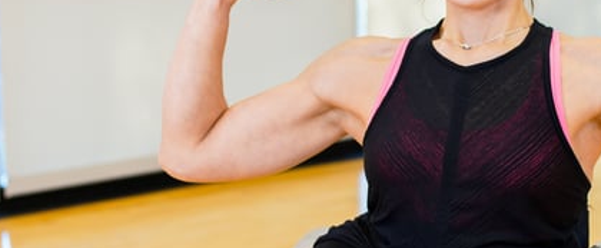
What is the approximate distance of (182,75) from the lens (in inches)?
90.7

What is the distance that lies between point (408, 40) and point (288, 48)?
9.18 feet

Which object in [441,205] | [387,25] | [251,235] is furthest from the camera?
[387,25]

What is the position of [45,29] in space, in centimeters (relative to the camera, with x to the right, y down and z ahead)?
(-63, -23, 463)

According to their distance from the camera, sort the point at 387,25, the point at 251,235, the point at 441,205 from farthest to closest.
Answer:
the point at 387,25
the point at 251,235
the point at 441,205

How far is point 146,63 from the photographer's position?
4831mm

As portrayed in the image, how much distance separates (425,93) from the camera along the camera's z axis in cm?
225

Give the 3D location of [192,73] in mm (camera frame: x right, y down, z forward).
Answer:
(-132, -61, 2299)

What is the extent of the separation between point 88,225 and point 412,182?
95.4 inches

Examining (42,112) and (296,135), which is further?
(42,112)

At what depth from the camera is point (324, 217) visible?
4594 mm

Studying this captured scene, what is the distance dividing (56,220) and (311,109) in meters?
2.37

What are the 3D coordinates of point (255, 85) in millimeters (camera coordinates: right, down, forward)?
(-121, -104, 5059)

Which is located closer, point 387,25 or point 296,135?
point 296,135

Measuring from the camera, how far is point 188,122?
2.32 meters

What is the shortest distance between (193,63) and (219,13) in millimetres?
69

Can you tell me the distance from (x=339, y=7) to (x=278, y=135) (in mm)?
2901

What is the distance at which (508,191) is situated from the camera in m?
2.19

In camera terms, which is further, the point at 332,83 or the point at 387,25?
the point at 387,25

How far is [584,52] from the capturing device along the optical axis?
2.23 metres

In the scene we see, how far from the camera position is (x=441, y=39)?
2.33 meters

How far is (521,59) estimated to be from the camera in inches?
88.4

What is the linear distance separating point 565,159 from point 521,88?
10cm
